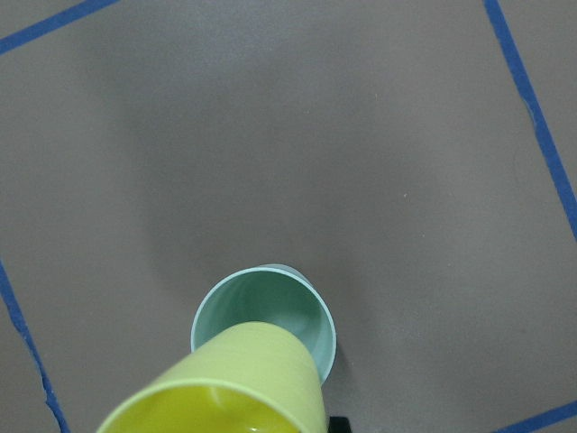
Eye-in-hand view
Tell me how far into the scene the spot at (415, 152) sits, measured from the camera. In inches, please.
around 11.7 inches

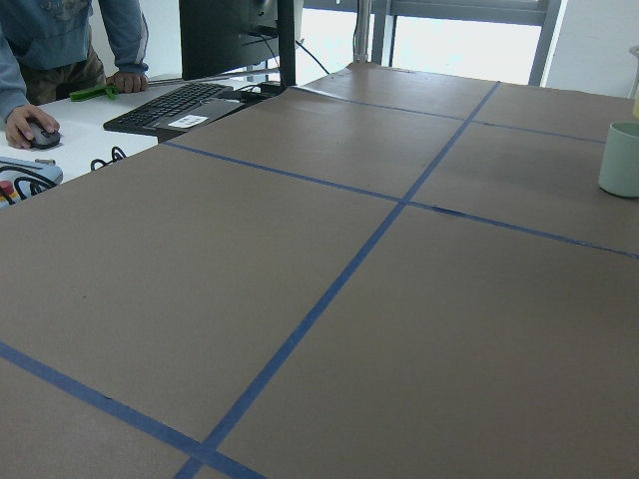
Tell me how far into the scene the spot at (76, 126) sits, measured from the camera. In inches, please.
around 43.8 inches

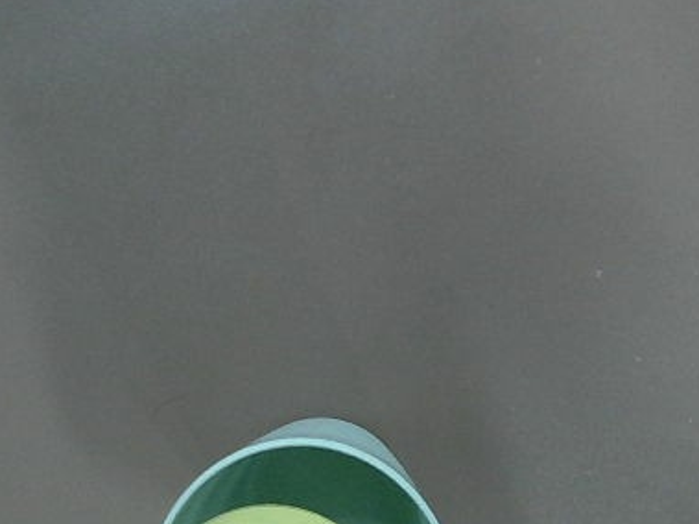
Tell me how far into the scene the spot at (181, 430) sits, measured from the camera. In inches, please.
around 11.6 inches

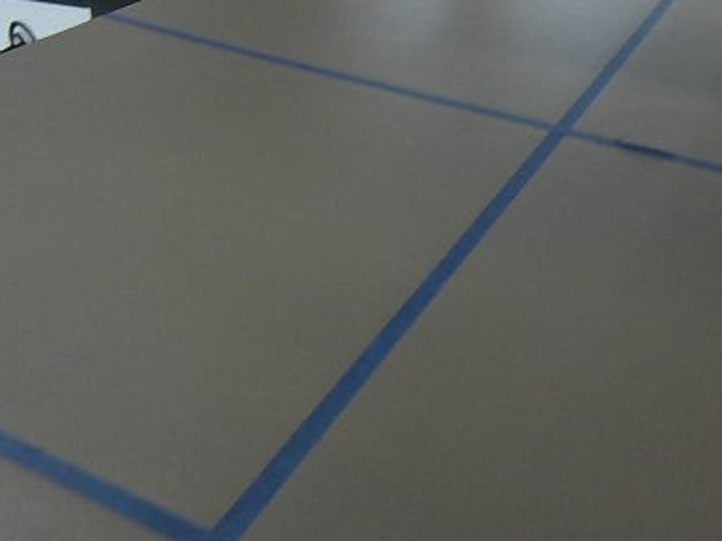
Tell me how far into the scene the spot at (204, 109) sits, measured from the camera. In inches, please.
around 23.3 inches

